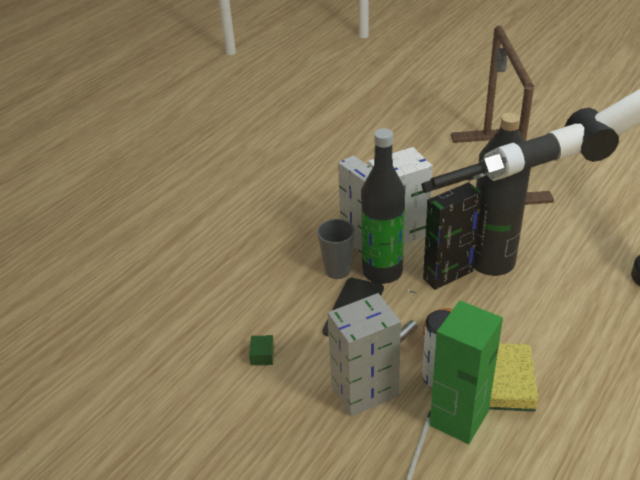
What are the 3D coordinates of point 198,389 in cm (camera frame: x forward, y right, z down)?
(125.4, -19.7, 24.2)

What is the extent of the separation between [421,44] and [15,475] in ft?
4.999

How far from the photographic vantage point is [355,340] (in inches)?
42.99

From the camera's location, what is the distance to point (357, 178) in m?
1.382

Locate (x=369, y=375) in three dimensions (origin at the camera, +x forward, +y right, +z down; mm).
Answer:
(1156, 74, 203)

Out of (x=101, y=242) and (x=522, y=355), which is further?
(x=101, y=242)

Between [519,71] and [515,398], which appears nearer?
[515,398]

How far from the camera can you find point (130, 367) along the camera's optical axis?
1297 millimetres

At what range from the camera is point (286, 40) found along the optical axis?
2.200m

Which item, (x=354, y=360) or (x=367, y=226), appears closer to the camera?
(x=354, y=360)

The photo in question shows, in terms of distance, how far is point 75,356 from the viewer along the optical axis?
1321 millimetres

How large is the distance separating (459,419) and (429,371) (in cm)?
10.5

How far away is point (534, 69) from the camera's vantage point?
6.581 ft

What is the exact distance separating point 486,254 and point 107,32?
4.737 feet

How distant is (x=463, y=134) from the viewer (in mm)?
1767

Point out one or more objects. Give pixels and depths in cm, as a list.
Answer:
- block (261, 350): 127.8 cm
- sponge (514, 379): 120.3 cm

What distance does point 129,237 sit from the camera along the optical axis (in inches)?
61.38

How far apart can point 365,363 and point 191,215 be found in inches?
24.46
